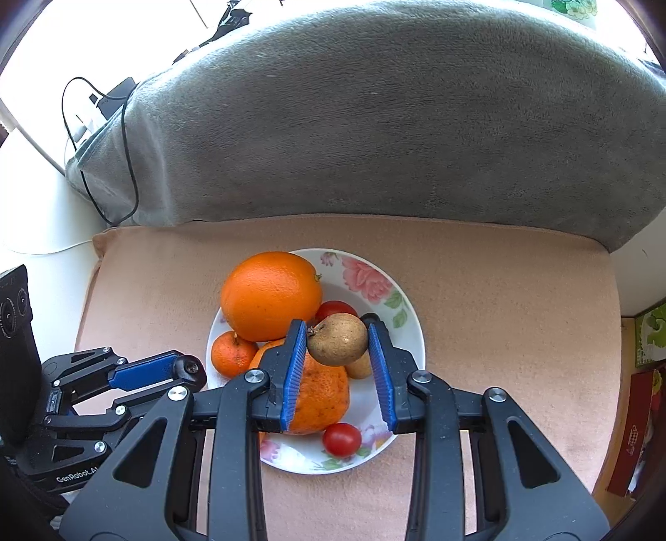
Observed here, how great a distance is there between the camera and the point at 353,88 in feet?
0.359

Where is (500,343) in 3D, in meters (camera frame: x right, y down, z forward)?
(0.127, 0.062, 0.159)

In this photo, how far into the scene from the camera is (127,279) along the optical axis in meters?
0.325

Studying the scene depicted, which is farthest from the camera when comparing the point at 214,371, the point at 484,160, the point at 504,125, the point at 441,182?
the point at 214,371

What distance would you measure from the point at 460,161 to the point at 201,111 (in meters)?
0.170

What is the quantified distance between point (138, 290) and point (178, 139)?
27.4 centimetres

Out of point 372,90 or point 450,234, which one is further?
point 450,234

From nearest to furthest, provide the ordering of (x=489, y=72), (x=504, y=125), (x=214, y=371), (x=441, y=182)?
(x=489, y=72) < (x=504, y=125) < (x=441, y=182) < (x=214, y=371)

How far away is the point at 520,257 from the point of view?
0.175 metres

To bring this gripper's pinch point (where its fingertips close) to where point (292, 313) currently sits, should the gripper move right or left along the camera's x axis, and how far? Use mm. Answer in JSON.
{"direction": "left", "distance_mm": 28}

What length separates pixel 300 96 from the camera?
0.119 metres

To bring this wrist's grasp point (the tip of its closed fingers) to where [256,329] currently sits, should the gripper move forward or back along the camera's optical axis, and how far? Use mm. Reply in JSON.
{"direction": "forward", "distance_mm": 32}

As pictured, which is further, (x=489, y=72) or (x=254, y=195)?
(x=254, y=195)

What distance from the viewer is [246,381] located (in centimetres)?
7.3

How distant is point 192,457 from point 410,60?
0.174 m

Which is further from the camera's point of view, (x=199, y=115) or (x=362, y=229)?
(x=362, y=229)

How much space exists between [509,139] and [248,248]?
25.3 centimetres

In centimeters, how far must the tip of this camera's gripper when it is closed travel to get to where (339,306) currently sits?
5.5

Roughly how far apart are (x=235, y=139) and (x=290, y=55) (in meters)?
0.074

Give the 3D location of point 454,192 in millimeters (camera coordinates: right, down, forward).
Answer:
(88, -51, 168)

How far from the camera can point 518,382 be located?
14.1 cm

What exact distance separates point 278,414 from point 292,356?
2.8 cm

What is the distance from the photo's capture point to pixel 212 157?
0.165 metres

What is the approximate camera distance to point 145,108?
13.1cm

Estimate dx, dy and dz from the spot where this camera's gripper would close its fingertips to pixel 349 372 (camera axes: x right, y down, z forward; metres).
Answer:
(0.009, 0.041, 0.041)

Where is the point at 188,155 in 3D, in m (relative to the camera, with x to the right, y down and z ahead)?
(-0.112, -0.082, 0.161)

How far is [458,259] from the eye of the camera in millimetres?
192
